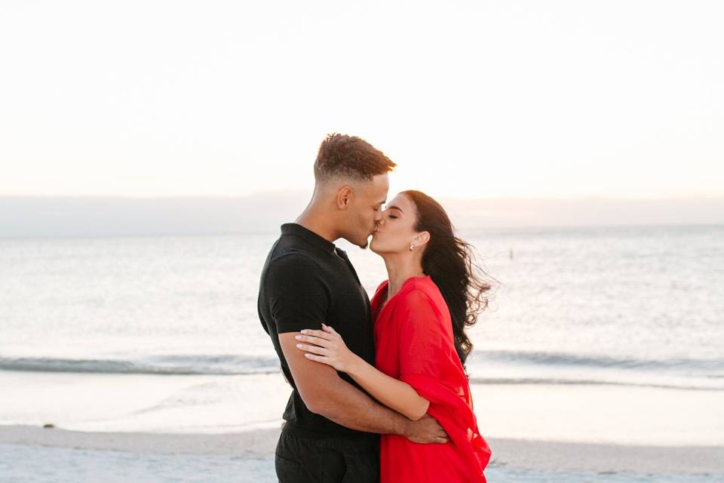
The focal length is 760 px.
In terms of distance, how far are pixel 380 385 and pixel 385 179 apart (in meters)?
0.80

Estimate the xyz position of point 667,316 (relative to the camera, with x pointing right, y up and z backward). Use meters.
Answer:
(10.00, -2.45, -24.81)

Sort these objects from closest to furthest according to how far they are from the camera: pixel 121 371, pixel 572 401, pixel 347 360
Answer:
1. pixel 347 360
2. pixel 572 401
3. pixel 121 371

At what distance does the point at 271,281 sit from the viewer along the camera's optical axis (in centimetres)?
272

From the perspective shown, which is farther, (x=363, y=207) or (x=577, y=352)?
(x=577, y=352)

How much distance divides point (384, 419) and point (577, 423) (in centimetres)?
777

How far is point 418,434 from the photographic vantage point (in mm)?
2891

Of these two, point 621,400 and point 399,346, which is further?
point 621,400

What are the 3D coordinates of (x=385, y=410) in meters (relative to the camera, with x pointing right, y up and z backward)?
(0.09, -0.63, -2.81)

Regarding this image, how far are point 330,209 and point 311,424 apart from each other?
0.83m

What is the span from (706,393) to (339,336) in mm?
11365

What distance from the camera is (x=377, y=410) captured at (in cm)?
278

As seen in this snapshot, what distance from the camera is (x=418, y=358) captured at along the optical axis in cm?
284

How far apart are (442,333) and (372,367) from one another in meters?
0.32

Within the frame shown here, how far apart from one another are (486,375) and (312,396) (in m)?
11.8

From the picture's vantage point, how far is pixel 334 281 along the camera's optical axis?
2811 mm

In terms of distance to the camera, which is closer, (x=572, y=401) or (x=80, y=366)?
(x=572, y=401)

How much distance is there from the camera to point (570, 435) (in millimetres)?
9227

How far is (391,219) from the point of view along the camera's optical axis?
3.27 m

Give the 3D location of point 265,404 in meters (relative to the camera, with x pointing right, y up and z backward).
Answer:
(-1.45, -2.46, -11.48)

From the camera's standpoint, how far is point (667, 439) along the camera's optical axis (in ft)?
29.6

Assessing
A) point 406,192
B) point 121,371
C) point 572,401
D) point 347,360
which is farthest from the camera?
point 121,371

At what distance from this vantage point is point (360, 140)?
2.93m
